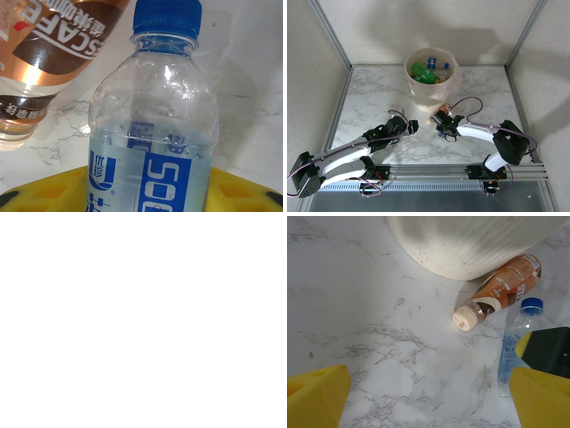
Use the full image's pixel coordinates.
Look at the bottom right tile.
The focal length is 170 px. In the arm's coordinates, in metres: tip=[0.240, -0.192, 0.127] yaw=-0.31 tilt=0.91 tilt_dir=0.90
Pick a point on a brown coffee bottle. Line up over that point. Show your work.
Brown coffee bottle: pixel (504, 288)
Spot straight below the gripper: (386, 375)
Error right in the picture ≈ 0.140 m
Error up in the picture ≈ 0.116 m
Picture right, in the arm's axes = (cos(yaw), sin(yaw)) = (cos(-0.31), sin(-0.31)) = (0.952, -0.305)
Picture up, in the arm's axes = (-sin(yaw), cos(yaw)) = (0.305, 0.952)
Move = error right · picture right + error up · picture up = 0.140 · (0.952, -0.305) + 0.116 · (0.305, 0.952) = (0.169, 0.068) m
Goal = tip + move = (0.240, -0.192) + (0.169, 0.068) = (0.409, -0.124) m
Distance to move = √(0.169² + 0.068²) = 0.182 m
Lined up to begin with (within 0.02 m)? 0.182 ≥ 0.02, so no
